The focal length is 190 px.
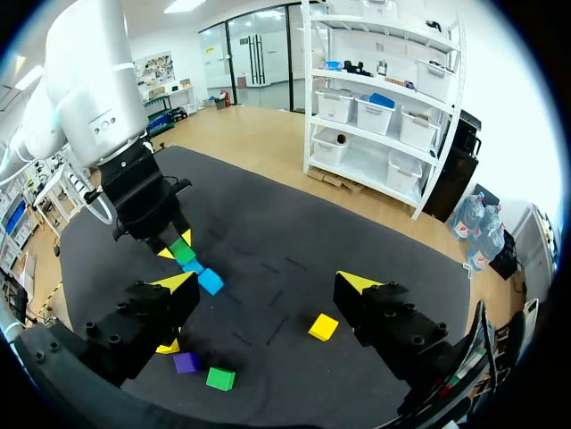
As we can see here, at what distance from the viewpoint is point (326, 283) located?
0.293m

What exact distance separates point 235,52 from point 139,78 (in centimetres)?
185.6

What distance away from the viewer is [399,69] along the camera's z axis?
0.944 m

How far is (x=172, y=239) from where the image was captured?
0.844 ft

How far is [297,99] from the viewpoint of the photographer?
2.785m

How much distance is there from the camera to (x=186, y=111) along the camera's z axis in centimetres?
303.7

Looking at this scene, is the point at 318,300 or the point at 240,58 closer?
the point at 318,300

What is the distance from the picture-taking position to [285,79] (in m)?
2.652

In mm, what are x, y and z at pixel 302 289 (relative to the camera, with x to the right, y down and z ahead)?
(46, 133, 290)

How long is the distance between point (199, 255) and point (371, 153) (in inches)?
68.80

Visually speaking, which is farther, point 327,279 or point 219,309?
point 327,279

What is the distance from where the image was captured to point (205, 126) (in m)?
2.741

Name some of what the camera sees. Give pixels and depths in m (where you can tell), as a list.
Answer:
- ceiling light panel [186, 6]
- light wooden floor [260, 134]: 2.330 m

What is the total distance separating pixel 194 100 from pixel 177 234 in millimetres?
4082

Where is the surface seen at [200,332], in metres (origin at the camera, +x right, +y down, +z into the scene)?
(-0.118, 0.197, 0.238)

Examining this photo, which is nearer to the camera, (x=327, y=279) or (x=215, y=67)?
(x=327, y=279)

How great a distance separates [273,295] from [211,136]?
2582 mm

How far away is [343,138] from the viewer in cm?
126.2
